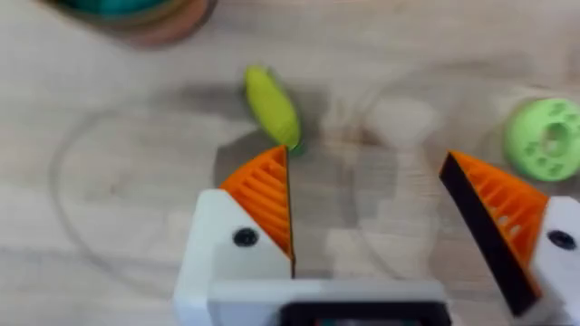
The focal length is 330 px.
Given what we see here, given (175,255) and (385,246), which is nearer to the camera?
(175,255)

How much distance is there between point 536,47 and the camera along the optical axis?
1.266 feet

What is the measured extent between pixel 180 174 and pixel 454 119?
0.30 meters

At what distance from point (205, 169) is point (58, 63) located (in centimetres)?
16.8

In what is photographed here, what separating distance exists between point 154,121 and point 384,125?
234 millimetres

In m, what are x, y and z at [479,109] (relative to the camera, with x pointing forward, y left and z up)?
(0.370, -0.216, 0.064)

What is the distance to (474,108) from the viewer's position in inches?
14.52

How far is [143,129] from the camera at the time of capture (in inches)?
12.44

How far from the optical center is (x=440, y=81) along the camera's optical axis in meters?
0.36

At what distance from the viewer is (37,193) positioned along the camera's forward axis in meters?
0.30

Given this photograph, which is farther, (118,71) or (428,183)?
(428,183)

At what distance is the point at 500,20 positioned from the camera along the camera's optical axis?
0.38 meters

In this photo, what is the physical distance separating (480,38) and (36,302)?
0.53m

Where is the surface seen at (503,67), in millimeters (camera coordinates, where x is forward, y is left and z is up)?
(377, -247, 113)

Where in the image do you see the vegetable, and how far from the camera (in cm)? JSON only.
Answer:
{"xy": [271, 107], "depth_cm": 30.8}

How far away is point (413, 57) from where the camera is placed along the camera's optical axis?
0.36 meters

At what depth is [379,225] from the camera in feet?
1.14
